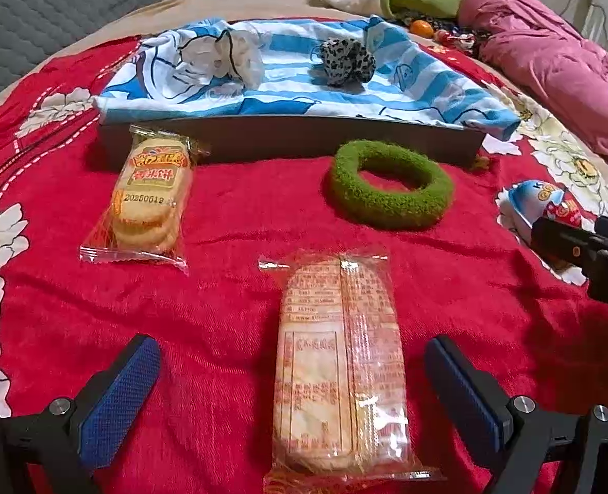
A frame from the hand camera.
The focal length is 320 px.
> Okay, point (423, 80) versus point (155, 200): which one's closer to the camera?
point (155, 200)
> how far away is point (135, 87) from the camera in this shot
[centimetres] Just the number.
22.2
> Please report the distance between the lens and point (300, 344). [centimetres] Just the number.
9.3
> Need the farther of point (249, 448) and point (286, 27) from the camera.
point (286, 27)
